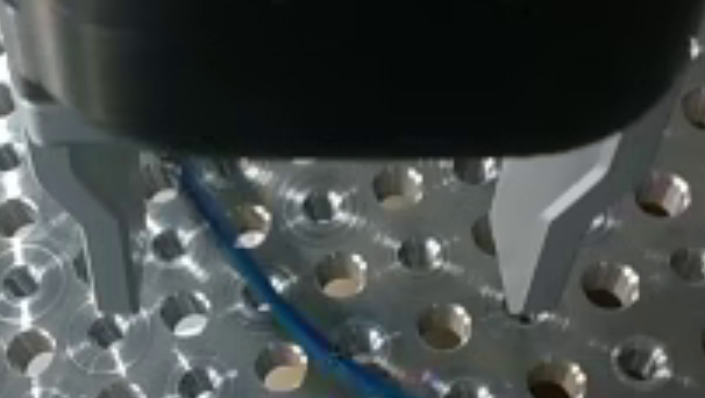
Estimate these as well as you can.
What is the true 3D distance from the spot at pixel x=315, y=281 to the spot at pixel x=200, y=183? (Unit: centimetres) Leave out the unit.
3.0
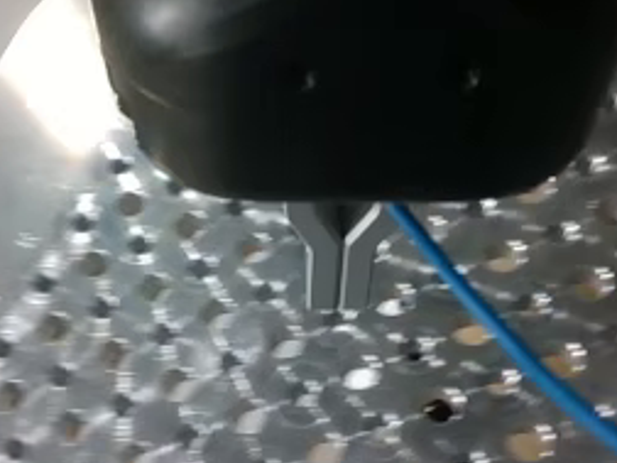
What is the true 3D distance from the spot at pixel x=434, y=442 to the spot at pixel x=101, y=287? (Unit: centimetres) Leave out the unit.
9.5
